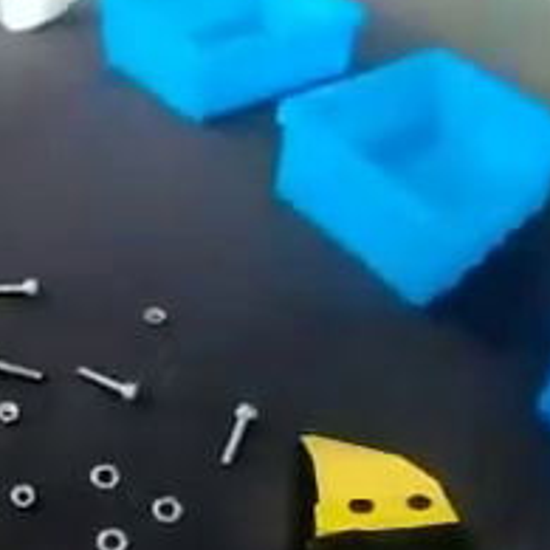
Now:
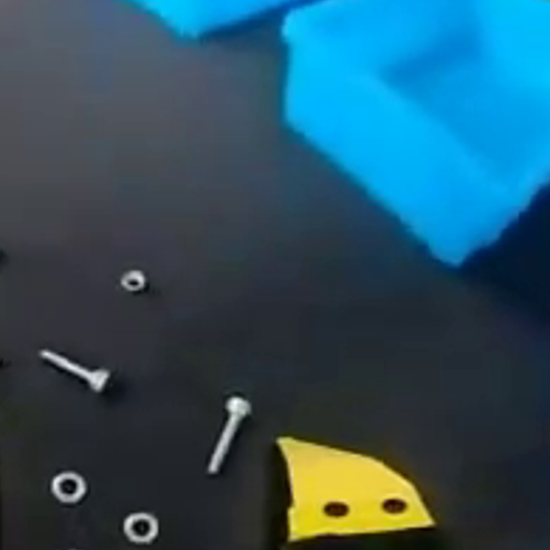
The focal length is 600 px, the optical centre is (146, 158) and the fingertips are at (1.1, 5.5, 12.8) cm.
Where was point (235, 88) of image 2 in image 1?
[234, 167]
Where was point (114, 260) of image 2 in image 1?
[136, 297]
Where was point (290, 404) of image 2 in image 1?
[293, 412]
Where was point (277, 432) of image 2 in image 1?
[300, 431]
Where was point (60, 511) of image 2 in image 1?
[98, 496]
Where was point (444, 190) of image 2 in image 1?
[411, 245]
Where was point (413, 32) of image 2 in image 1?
[388, 116]
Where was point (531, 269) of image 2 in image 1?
[486, 307]
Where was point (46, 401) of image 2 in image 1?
[84, 408]
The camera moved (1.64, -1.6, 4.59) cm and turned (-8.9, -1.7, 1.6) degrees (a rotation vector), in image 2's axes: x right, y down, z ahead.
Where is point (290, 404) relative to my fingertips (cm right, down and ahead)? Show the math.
Same point in image 1: (293, 412)
Lens distortion: large, but it mostly cancels out here
Corrected for the turn = (293, 412) rotated by (8.9, 1.7, -1.6) degrees = (310, 305)
Shift in y = 305 - 404 = -99 px
Pixels from centre = 305 - 158 = 147 px
Depth = (focal length × move down - pixels from centre × move ahead) / shift = (600 × (-1.6) - 147 × 4.59) / (-99) = (-960 - 674.73) / (-99) = -1634.73 / (-99) = 16.5 cm
Right of the camera ≈ 4.3 cm
Down from the camera ≈ 7.4 cm
From the fingertips = (right, down, depth) - fingertips = (4.3, 7.4, 16.5) - (1.1, 5.5, 12.8) = (3.2, 1.9, 3.7) cm
Between the fingers? no
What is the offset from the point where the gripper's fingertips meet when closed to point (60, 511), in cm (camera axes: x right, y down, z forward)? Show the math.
Same point in image 1: (98, 496)
Lens distortion: large, but it mostly cancels out here
Corrected for the turn = (98, 496) rotated by (8.9, 1.7, -1.6) degrees = (126, 383)
Shift in y = 383 - 511 = -128 px
Pixels from centre = 383 - 158 = 225 px
Depth = (focal length × move down - pixels from centre × move ahead) / shift = (600 × (-1.6) - 225 × 4.59) / (-128) = (-960 - 1032.75) / (-128) = -1992.75 / (-128) = 15.6 cm
Right of the camera ≈ -2.6 cm
Down from the camera ≈ 10.6 cm
From the fingertips = (right, down, depth) - fingertips = (-2.6, 10.6, 15.6) - (1.1, 5.5, 12.8) = (-3.7, 5.1, 2.8) cm
Between the fingers? no
